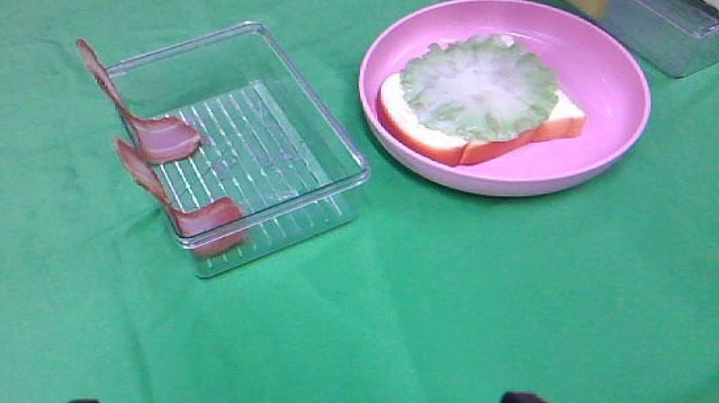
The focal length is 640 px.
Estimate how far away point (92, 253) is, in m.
0.45
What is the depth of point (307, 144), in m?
0.49
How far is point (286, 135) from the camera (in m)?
0.50
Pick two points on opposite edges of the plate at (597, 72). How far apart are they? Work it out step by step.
True size ~ 20.8 cm
Opposite edges: (360, 96), (650, 96)
Apparent size = 650 - 360 = 290 px
